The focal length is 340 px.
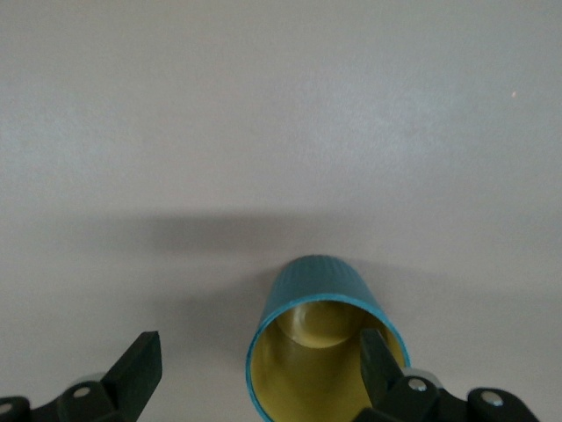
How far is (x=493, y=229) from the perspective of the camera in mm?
242

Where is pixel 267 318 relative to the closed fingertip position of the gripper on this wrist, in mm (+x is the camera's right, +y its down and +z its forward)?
(3, -8, 2)

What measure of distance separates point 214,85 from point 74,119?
111 mm

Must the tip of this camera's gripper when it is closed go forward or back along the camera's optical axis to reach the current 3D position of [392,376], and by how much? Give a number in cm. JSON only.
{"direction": "back", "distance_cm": 5.1}

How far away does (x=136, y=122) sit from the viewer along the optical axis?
0.252m

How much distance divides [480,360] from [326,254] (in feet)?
0.465

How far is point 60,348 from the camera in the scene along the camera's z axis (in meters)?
0.276

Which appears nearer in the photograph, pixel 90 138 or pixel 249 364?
pixel 249 364

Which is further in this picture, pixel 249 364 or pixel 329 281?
pixel 329 281

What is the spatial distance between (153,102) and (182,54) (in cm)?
4.1

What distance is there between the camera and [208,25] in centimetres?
24.0

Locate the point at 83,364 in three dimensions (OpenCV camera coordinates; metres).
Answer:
(-0.164, 0.125, 0.277)

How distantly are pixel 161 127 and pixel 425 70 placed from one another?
193 mm

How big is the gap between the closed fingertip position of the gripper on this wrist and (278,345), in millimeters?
85

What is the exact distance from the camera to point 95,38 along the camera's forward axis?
0.810 ft

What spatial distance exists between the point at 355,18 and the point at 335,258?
6.64 inches

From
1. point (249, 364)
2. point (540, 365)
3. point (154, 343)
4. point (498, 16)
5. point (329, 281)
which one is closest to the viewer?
point (154, 343)

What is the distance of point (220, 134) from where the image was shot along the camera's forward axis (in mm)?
248

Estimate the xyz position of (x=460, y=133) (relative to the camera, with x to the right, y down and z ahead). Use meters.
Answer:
(0.124, -0.055, 0.237)

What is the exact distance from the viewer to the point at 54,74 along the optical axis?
25.2 centimetres

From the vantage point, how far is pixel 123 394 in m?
0.115

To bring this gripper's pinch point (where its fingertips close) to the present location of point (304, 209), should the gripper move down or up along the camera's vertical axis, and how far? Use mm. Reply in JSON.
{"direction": "up", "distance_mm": 62}

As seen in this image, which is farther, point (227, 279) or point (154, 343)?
point (227, 279)

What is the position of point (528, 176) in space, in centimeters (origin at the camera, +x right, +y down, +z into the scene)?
(17.2, -2.5, 23.7)

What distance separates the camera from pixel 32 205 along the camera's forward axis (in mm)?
264

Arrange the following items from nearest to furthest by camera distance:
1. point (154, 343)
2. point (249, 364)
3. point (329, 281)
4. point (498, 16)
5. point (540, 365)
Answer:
1. point (154, 343)
2. point (249, 364)
3. point (329, 281)
4. point (498, 16)
5. point (540, 365)

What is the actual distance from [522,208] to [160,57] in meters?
0.282
